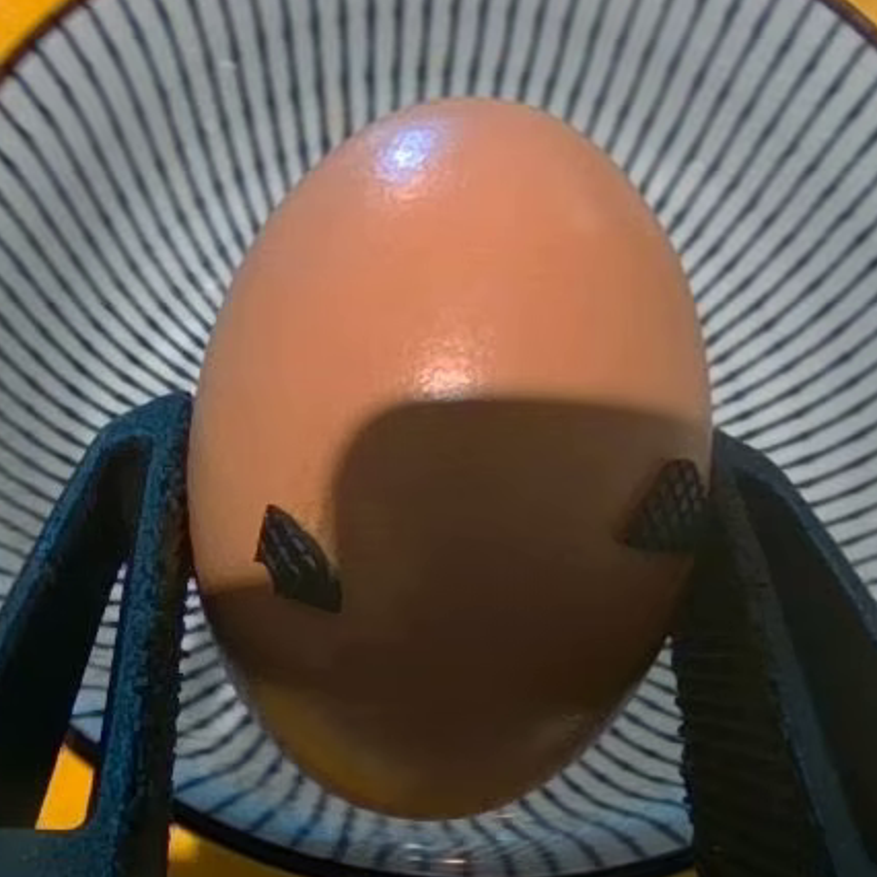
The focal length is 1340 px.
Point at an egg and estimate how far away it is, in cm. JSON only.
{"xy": [449, 421], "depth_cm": 9.5}
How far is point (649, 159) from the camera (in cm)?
17.1
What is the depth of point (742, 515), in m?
0.107
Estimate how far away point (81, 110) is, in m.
0.154
